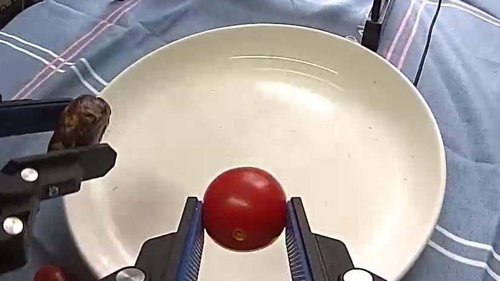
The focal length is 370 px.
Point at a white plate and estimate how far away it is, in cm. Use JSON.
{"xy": [304, 105], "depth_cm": 29.0}
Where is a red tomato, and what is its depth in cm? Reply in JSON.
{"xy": [244, 203], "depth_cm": 11.2}
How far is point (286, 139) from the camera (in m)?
0.27
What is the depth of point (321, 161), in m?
0.25
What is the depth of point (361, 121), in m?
0.27
